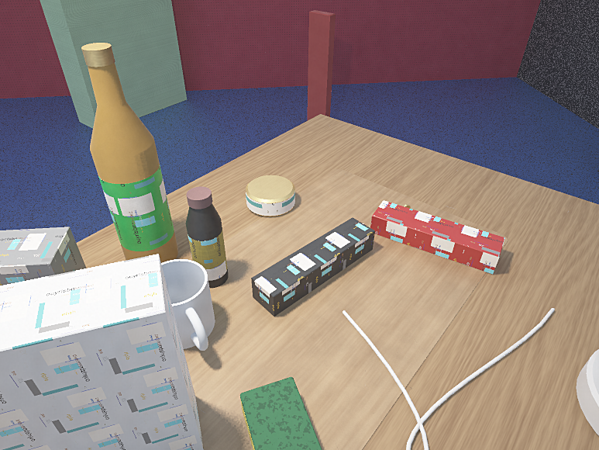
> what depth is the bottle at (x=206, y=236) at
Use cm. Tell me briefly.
Looks like 53.5 centimetres.
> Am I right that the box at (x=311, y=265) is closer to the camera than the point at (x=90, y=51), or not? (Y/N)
N
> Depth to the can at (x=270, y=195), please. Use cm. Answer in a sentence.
It's 70.8 centimetres away.
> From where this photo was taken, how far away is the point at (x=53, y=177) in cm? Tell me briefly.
Close to 237.2 centimetres.
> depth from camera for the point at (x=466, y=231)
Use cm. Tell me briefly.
63.9 centimetres, roughly.
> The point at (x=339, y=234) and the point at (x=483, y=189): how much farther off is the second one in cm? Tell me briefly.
About 17.0 centimetres.
